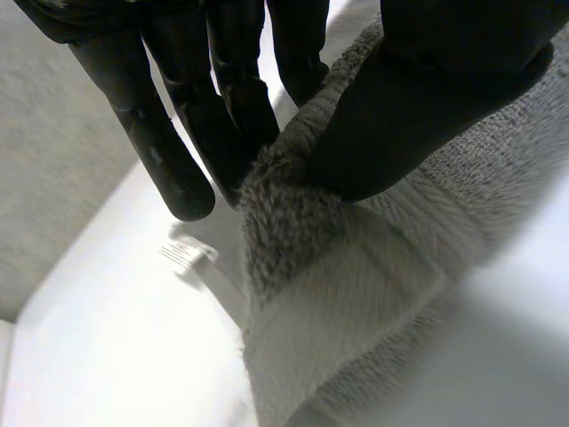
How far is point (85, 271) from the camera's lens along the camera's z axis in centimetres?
51.0

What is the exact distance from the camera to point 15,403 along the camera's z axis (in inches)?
16.72

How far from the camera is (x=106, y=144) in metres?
0.63

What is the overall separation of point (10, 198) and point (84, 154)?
0.14 metres

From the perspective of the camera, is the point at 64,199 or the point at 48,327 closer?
the point at 48,327

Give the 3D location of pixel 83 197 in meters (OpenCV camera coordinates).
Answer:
(-0.367, -0.035, 0.630)

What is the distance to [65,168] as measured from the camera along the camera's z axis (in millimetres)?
603

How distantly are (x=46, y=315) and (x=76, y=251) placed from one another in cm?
11.8

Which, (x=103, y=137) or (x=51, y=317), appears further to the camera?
(x=103, y=137)

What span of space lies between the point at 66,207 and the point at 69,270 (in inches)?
4.95

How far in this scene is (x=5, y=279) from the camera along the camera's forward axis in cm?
59.9

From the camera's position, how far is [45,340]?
46.9cm

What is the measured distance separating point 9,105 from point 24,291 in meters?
0.32

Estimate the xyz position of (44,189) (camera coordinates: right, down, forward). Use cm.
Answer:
(-41.5, -4.7, 59.4)

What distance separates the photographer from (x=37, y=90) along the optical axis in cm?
55.5

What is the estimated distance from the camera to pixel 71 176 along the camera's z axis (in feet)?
2.01
